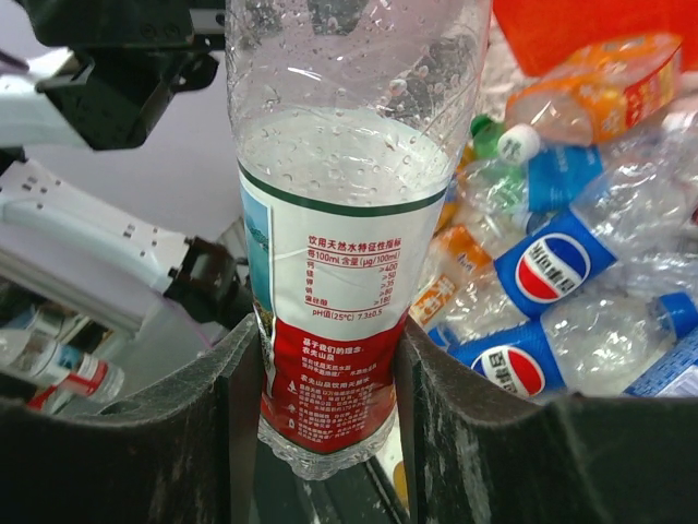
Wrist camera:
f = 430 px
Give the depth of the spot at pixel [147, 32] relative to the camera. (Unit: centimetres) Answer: Around 17.4 centimetres.
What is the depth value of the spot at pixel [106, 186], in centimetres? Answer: About 71.4 centimetres from the camera.
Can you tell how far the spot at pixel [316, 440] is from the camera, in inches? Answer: Estimated at 5.0 inches.
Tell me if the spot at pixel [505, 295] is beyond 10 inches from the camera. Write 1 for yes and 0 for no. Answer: 1
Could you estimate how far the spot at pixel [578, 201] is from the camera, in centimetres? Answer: Approximately 31.9 centimetres.
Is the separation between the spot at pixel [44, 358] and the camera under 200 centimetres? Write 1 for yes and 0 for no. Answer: 1
